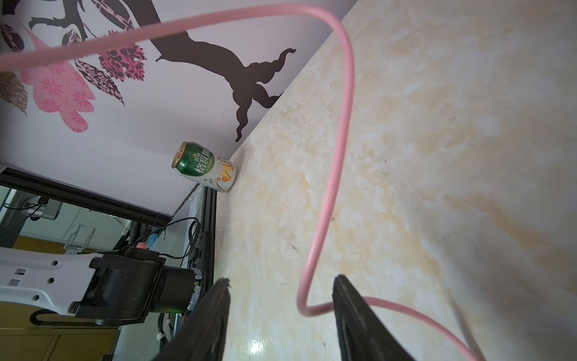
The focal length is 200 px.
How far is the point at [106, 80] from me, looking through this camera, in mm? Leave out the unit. 410
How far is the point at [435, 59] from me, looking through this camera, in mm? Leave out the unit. 198
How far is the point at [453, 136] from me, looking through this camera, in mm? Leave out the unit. 161
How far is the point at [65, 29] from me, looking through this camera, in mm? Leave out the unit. 351
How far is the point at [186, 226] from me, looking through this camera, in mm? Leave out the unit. 535
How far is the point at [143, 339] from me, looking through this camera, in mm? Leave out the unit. 448
